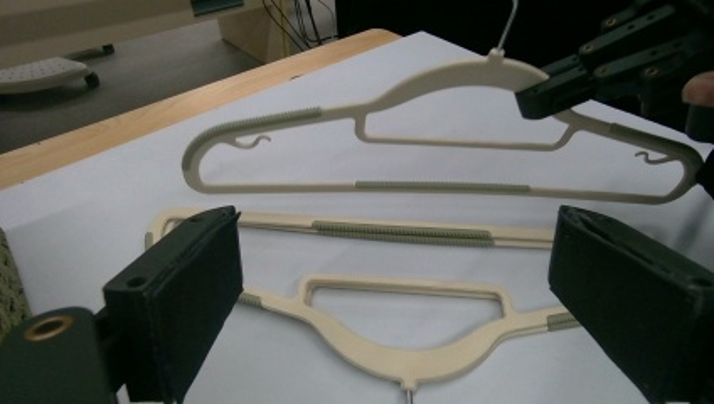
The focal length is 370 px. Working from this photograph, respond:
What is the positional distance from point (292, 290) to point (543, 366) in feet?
0.597

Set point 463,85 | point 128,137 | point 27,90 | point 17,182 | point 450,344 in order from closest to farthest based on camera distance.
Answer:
point 463,85
point 450,344
point 17,182
point 128,137
point 27,90

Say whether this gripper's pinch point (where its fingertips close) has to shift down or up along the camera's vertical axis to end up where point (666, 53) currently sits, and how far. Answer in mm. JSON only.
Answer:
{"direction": "up", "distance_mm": 87}

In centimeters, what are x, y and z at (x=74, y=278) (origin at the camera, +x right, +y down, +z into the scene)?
(-21.3, 5.8, 27.3)

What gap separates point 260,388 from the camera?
22.6cm

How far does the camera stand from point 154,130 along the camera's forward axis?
0.438 metres

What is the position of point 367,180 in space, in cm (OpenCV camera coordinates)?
(1.0, -2.1, 36.3)

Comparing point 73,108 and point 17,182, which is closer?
point 17,182

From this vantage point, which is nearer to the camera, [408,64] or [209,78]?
[408,64]

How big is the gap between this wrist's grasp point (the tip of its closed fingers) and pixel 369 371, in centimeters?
15.7

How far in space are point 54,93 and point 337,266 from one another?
183.8 cm

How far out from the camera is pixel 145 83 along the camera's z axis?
1.620 meters

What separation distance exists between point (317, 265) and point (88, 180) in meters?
0.241

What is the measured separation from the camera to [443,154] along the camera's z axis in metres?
0.399

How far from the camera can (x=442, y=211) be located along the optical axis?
339 millimetres

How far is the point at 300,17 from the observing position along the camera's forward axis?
1.779 meters

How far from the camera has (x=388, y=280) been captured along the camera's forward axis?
27.8cm

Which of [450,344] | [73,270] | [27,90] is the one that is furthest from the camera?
[27,90]

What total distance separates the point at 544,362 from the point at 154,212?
0.331m

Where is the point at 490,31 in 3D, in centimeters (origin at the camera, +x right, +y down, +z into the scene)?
(35.9, -46.1, 97.9)

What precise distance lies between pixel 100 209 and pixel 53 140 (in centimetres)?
17.2

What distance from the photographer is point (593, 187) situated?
1.214 ft

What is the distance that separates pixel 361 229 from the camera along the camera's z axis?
0.311m

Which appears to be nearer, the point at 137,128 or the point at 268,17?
the point at 137,128

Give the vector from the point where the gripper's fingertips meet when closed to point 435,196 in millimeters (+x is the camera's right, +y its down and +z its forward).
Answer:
(66, -13, 240)

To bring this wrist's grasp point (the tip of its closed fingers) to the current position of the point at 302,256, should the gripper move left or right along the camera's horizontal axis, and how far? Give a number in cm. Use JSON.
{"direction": "left", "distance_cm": 5.4}

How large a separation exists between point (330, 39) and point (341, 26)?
0.428 meters
